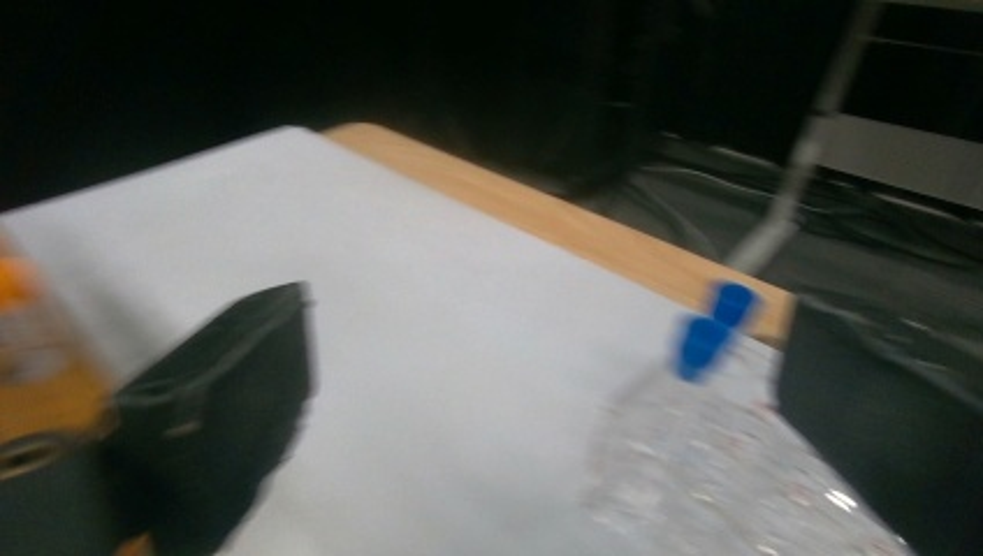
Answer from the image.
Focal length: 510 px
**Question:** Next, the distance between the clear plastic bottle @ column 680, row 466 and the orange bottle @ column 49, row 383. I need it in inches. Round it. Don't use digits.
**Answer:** Ten inches.

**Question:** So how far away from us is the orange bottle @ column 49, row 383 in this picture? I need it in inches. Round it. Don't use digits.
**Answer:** Seven inches.

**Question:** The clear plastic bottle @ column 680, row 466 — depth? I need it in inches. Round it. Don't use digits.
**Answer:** Ten inches.

